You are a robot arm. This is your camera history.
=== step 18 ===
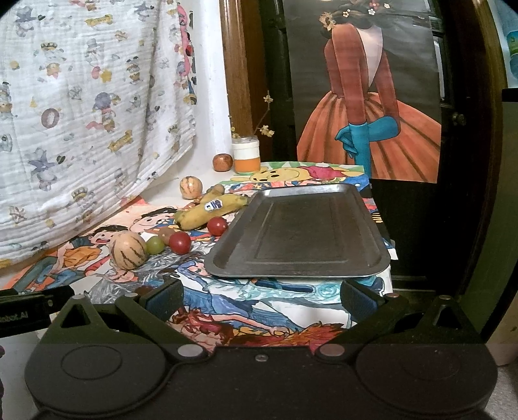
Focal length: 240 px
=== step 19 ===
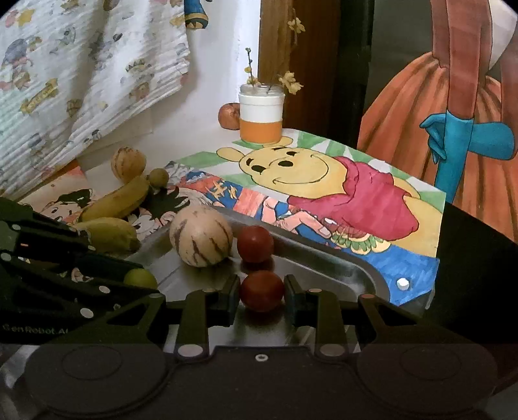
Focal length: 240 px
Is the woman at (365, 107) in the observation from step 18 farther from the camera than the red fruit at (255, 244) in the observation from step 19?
Yes
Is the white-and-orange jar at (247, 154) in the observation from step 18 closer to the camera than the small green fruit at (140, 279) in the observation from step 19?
No
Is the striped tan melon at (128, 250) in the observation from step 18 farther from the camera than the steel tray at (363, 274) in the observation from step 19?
Yes
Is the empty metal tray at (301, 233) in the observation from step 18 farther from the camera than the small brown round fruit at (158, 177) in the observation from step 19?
Yes
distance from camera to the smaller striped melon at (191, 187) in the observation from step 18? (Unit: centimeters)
50.1 cm
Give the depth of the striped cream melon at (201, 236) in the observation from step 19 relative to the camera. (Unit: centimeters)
17.1 cm
